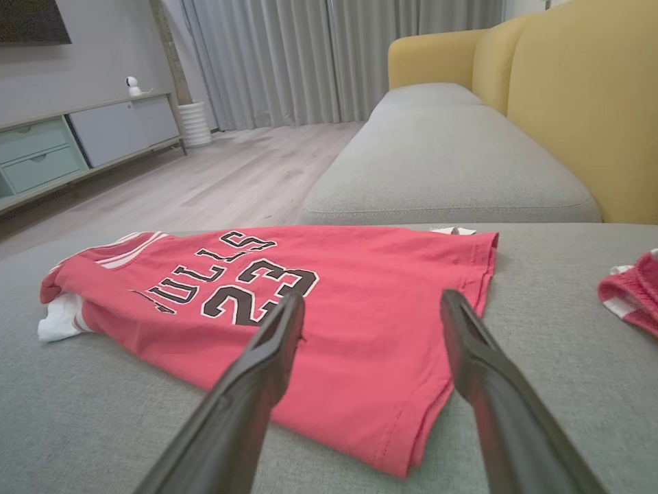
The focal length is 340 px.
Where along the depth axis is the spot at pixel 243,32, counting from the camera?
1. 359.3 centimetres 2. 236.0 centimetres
1. 359.3 centimetres
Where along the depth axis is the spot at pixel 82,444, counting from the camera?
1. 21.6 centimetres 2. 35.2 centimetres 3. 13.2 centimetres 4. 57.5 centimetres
1. 21.6 centimetres
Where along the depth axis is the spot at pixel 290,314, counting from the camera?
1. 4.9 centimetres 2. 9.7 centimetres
2. 9.7 centimetres
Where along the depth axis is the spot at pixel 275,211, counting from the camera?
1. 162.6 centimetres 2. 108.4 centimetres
1. 162.6 centimetres
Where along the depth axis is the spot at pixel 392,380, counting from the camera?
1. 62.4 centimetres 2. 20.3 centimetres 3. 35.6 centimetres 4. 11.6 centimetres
2. 20.3 centimetres
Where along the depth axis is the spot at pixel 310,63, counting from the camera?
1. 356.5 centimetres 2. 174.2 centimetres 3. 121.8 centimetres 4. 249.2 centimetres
1. 356.5 centimetres
